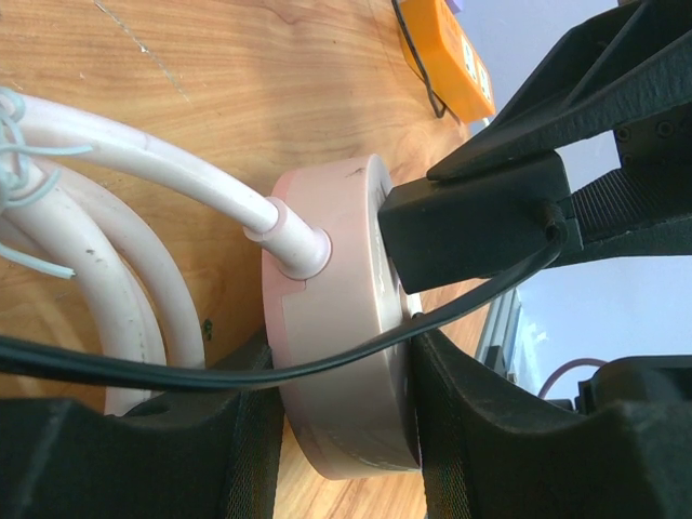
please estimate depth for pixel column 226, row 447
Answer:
7.5 cm
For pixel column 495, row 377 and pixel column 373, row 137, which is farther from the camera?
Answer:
Pixel column 373, row 137
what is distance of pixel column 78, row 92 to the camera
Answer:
11.0 cm
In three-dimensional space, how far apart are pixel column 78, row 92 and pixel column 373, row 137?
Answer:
17.7 cm
